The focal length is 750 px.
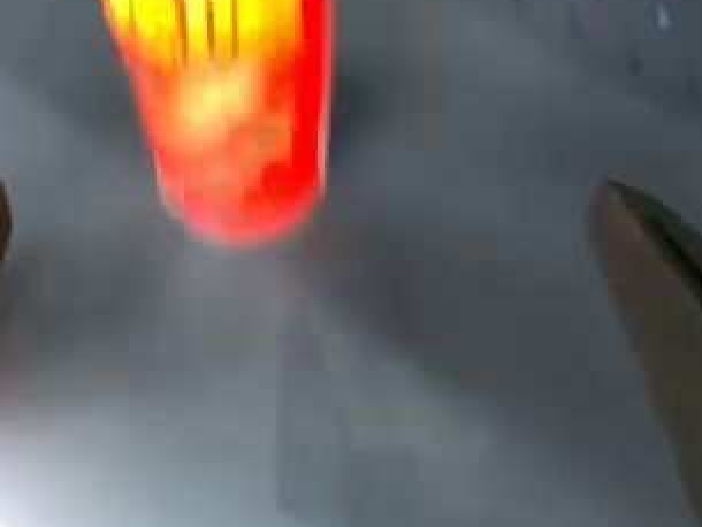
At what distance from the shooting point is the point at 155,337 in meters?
0.253

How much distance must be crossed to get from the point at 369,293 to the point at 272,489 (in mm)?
74

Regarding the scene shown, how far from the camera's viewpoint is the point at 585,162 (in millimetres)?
301

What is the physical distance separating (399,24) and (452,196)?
84 mm

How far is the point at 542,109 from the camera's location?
1.013 feet

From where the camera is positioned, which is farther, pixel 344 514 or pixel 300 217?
pixel 300 217

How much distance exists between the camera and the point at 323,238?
275 mm

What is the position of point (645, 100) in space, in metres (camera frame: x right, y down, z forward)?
(0.115, -0.065, 0.316)

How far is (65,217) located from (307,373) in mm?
106

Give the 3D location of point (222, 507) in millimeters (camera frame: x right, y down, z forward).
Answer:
(-40, 76, 233)

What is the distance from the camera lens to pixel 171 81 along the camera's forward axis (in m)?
0.183

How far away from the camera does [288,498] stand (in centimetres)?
23.8

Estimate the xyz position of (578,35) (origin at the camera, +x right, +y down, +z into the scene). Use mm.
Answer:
(91, -92, 317)

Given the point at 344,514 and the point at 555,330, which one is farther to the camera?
the point at 555,330

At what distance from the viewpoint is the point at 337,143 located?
11.50 inches

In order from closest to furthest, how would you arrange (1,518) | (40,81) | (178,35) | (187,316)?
(178,35) < (1,518) < (187,316) < (40,81)

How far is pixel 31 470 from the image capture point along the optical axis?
23.1 centimetres

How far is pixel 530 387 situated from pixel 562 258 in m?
0.050

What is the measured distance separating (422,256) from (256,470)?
0.095 metres

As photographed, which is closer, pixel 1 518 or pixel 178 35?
pixel 178 35

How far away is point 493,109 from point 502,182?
0.033 meters

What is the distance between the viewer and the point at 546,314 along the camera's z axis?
27.4 cm

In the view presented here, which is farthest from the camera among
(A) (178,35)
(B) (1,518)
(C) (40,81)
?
(C) (40,81)
